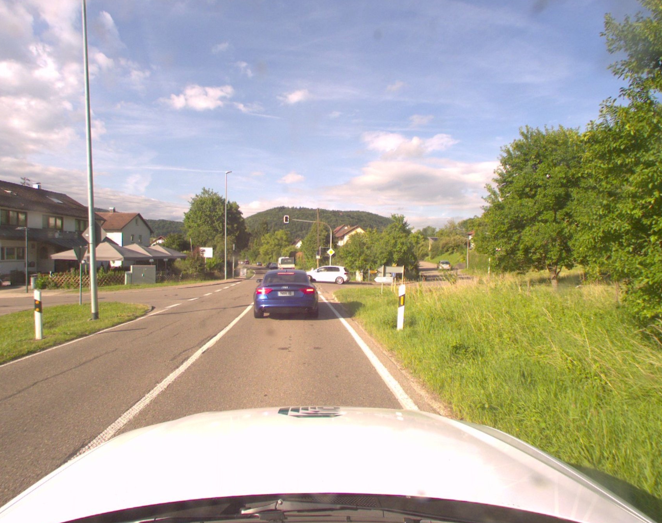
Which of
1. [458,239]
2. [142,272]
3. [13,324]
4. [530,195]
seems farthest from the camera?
[458,239]

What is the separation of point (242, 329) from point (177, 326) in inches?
73.1

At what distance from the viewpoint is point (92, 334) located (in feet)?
28.2

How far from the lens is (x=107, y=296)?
22.4m

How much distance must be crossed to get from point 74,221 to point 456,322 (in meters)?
45.6

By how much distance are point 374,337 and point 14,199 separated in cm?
4200

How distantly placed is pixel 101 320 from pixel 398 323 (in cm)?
824

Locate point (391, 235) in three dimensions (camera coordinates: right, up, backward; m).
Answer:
(5.61, 2.40, -36.54)

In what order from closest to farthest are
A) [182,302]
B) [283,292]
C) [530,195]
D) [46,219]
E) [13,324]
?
1. [283,292]
2. [13,324]
3. [182,302]
4. [530,195]
5. [46,219]

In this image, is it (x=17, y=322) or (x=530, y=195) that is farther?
(x=530, y=195)

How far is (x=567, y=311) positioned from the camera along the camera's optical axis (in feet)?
32.2

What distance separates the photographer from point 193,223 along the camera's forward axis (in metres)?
76.2

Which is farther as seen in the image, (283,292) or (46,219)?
(46,219)

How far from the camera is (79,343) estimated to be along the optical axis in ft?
24.0

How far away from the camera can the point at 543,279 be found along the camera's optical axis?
73.5ft

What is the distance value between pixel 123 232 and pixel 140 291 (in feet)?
113

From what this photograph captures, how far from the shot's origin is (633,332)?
7714mm

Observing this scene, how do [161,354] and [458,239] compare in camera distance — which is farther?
[458,239]

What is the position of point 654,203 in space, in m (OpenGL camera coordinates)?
(4.41, 0.78, -5.55)

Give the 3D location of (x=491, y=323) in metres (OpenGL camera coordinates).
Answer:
(3.03, -1.17, -7.47)

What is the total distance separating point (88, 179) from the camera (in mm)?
10521

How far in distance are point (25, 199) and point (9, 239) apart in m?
7.52

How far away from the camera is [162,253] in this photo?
40451 millimetres
